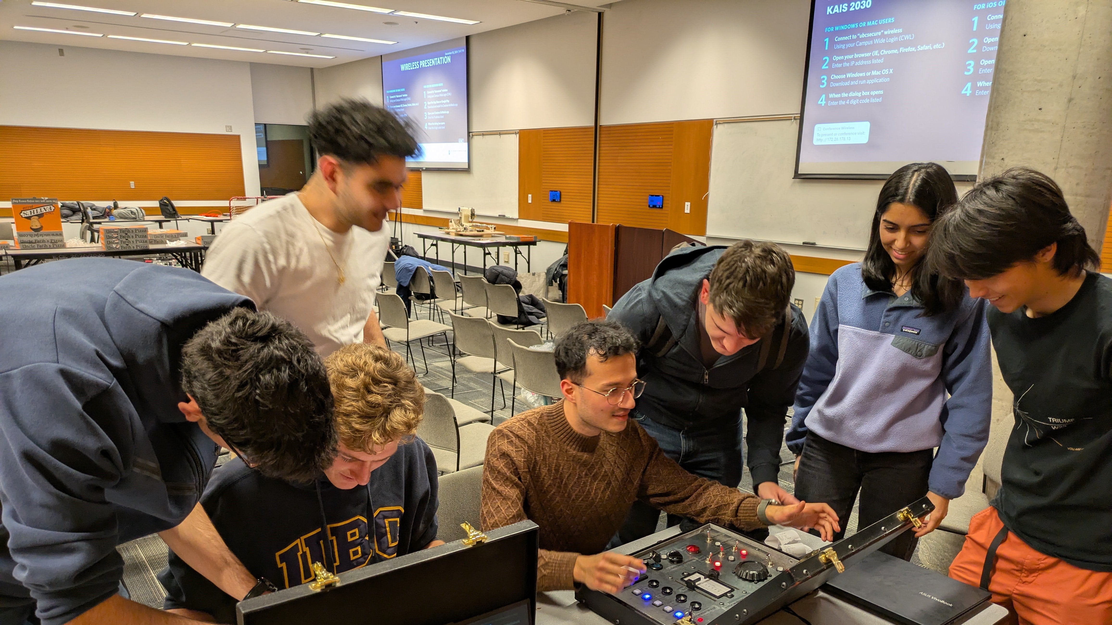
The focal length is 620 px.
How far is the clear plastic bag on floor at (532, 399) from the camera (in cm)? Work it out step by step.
Edge pixels: (518, 394), (551, 403)
Actual span ≈ 19.1 cm
Span in the image = √((551 − 518)² + (403 − 394)²) = 34 px
Depth = focal length × actual span / span in the image = 620 × 19.1 / 34 = 348.3 cm
